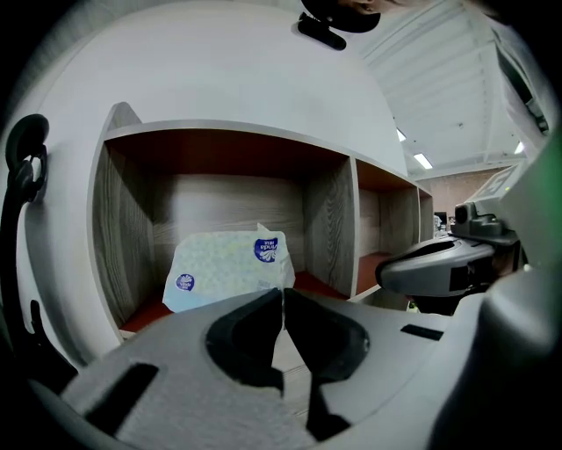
depth to the divider at x=329, y=221 - 209 mm
proximity winner the surface at x=288, y=231 vs the surface at x=291, y=147 - the surface at x=291, y=147
straight-line distance the surface at x=223, y=173 to the divider at x=329, y=221 - 200 mm
camera depth of the surface at x=223, y=173 - 216 mm
Euclidean the surface at x=291, y=147–the surface at x=242, y=185 - 124 mm
the surface at x=389, y=199 depth value - 357 mm
the surface at x=340, y=185 depth (from camera) - 183 mm
the surface at x=333, y=189 depth from viewpoint - 198 mm
